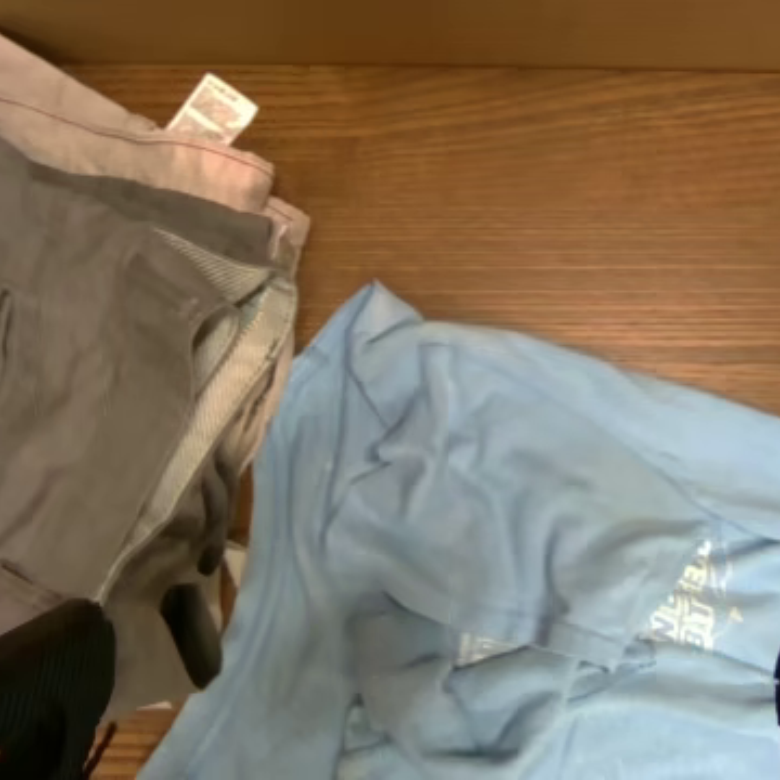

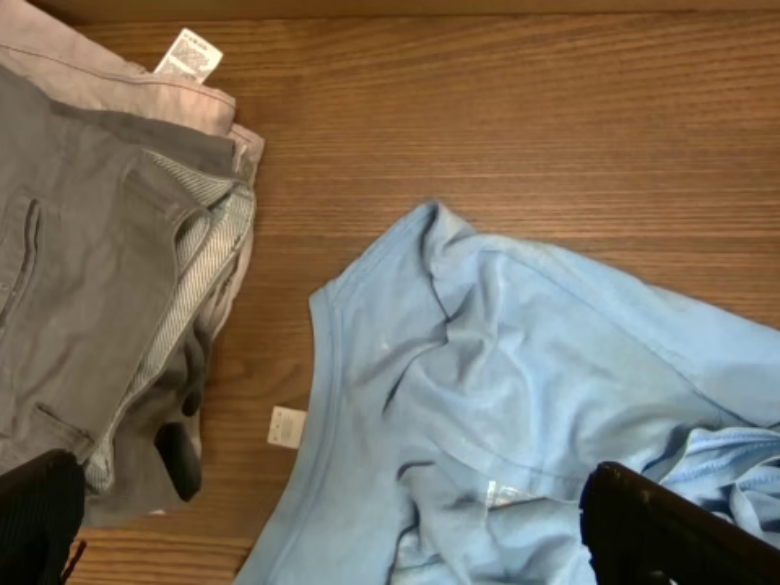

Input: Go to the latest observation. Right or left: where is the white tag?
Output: Left.
